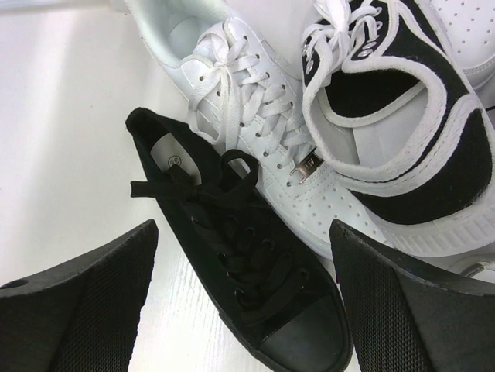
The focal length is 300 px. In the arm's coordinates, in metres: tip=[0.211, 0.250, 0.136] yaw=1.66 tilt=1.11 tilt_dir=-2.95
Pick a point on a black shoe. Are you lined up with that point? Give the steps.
Black shoe: pixel (232, 263)
Going straight down, the gripper lands at: (264, 238)
Error right in the image ~ -0.024 m
Error up in the image ~ -0.018 m
Image right, in the arm's axes = (cos(yaw), sin(yaw)) = (cos(1.66), sin(1.66)) = (-0.089, 0.996)
Image up, in the arm's axes = (-sin(yaw), cos(yaw)) = (-0.996, -0.089)
Move = error right * image right + error up * image up = -0.024 * (-0.089, 0.996) + (-0.018) * (-0.996, -0.089) = (0.020, -0.022) m
New position = tip + move = (0.211, 0.250) + (0.020, -0.022) = (0.231, 0.228) m
Distance to move = sqrt(0.020**2 + (-0.022)**2) = 0.030 m
Lined up (within 0.02 m)? 0.030 >= 0.02, so no
